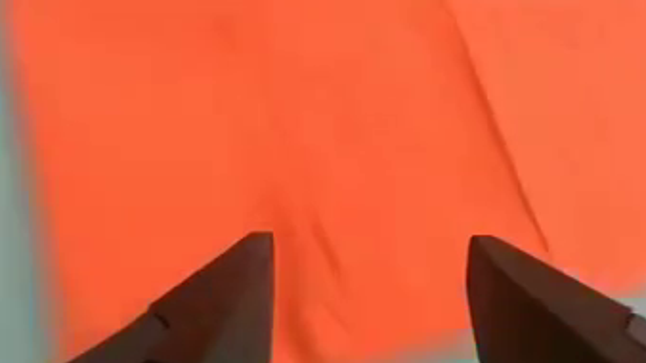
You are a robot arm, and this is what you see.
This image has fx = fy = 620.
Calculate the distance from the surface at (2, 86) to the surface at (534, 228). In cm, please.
They're about 18.5 centimeters apart.
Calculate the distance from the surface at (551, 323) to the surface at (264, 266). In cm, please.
They're about 4.0 centimeters apart.
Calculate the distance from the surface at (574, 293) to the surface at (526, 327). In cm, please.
They're about 0.8 centimeters apart.
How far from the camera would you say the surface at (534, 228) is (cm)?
About 22.8 centimeters.
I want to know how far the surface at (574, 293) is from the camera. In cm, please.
It's roughly 8.1 centimeters from the lens.
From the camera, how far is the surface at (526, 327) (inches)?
3.2 inches.
